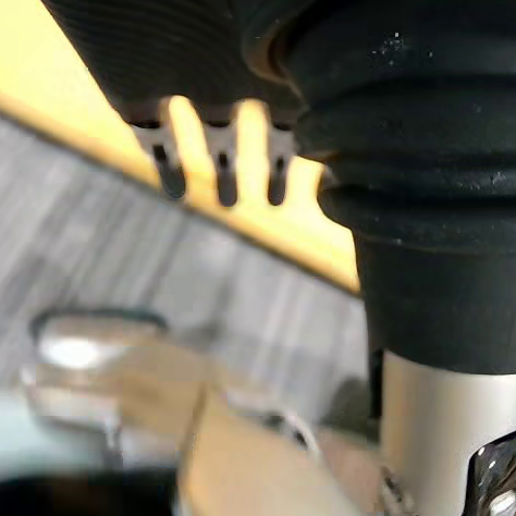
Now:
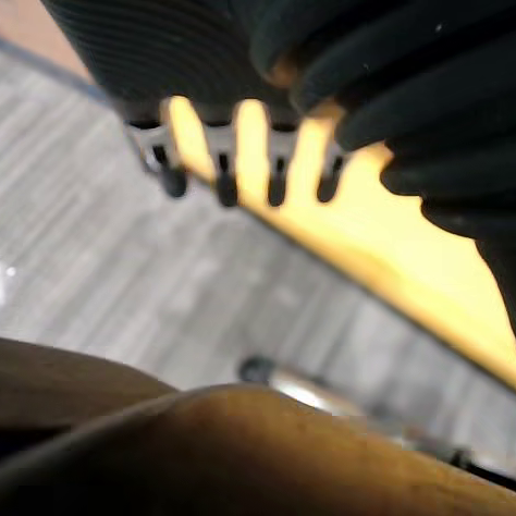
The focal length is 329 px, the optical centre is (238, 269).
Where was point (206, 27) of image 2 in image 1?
on the gripper
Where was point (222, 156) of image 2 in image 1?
on the gripper
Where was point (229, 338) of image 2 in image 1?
[11, 289]
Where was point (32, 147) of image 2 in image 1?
out of view
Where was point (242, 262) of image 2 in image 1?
[19, 197]
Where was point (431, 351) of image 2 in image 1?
[248, 267]
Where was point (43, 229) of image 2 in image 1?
out of view
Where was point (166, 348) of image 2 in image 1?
out of view
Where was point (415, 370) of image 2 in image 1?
[233, 288]
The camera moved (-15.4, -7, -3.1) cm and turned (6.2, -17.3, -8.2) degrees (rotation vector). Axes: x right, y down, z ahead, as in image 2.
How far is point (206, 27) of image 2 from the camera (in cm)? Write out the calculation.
Match in image 1: it moves with the camera, so can't triangulate
Depth ≈ 7.0 cm
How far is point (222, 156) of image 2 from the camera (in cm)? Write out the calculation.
Match in image 1: it moves with the camera, so can't triangulate
Depth ≈ 13.3 cm
